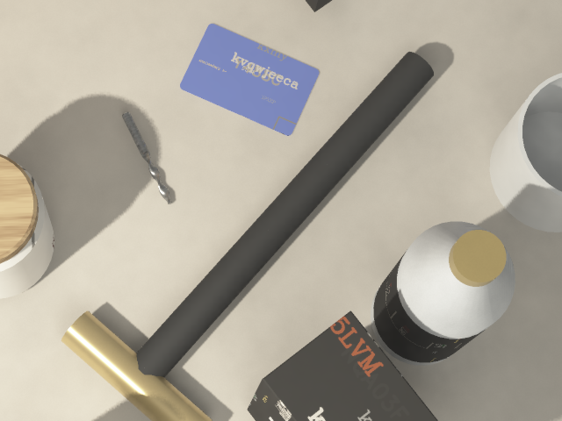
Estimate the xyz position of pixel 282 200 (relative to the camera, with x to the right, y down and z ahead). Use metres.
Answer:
(0.001, -0.007, 1.014)

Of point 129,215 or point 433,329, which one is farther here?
point 129,215

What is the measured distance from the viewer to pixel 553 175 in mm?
1053

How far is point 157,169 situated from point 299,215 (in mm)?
105

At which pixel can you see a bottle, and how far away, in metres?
(443,293), 0.861 metres

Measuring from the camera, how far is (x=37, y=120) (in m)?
1.039

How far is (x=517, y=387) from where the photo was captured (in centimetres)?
102.0

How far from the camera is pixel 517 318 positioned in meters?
1.031

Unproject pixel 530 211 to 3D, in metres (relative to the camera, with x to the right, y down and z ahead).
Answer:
(0.170, 0.001, 1.018)

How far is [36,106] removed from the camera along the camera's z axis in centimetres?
104.1

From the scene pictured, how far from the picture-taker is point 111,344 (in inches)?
38.63

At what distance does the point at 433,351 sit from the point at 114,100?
28.7 centimetres

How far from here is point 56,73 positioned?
1048mm

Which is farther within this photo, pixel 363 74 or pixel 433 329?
pixel 363 74

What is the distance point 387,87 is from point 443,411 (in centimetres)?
22.6

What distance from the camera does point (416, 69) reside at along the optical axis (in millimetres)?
1041

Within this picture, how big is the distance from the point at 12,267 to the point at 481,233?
0.965 ft
